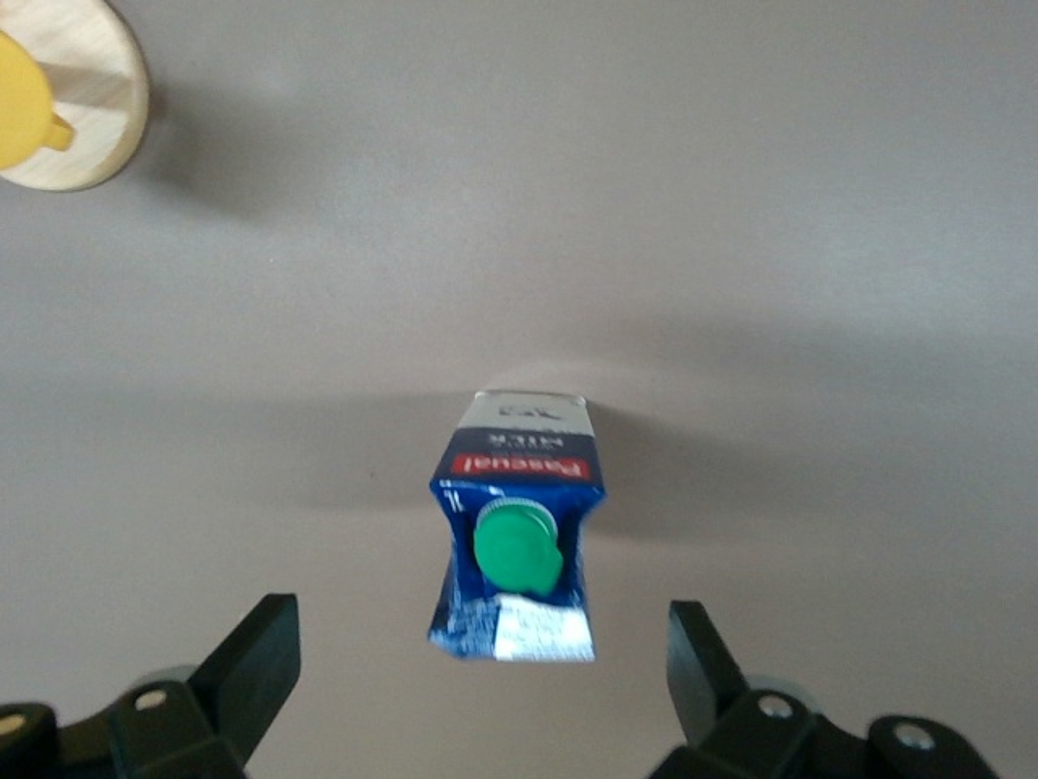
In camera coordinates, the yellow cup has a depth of 29 centimeters.
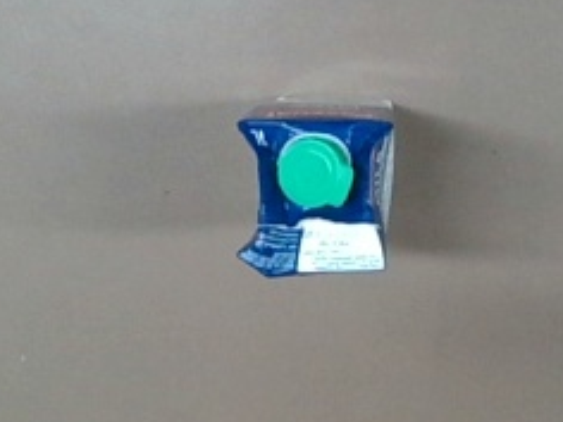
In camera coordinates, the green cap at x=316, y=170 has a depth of 41 centimeters.
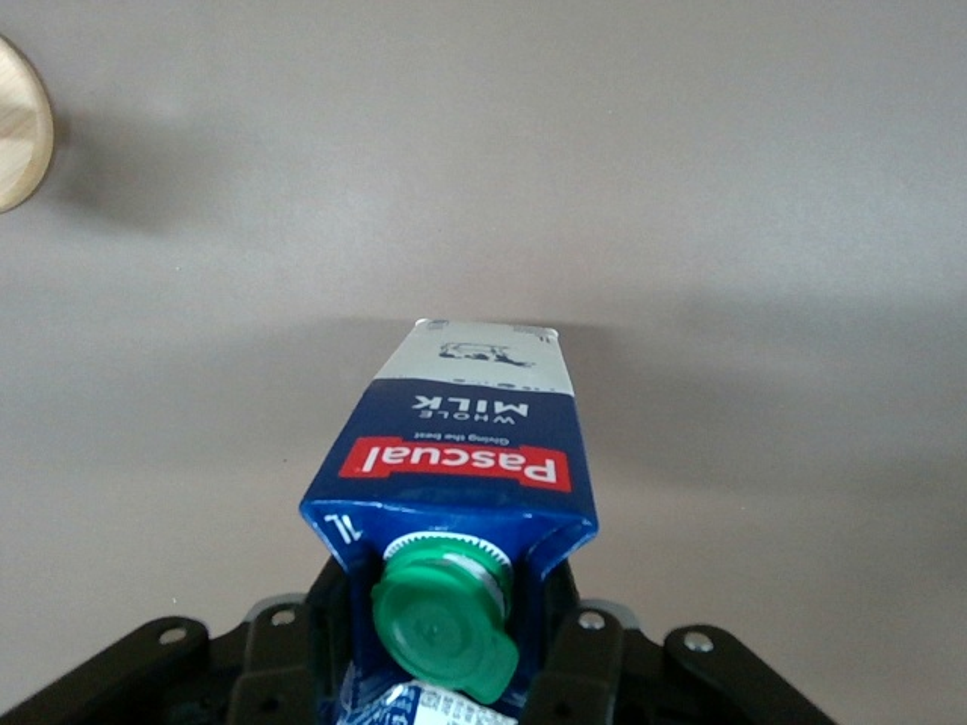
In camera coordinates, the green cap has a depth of 12 centimeters.
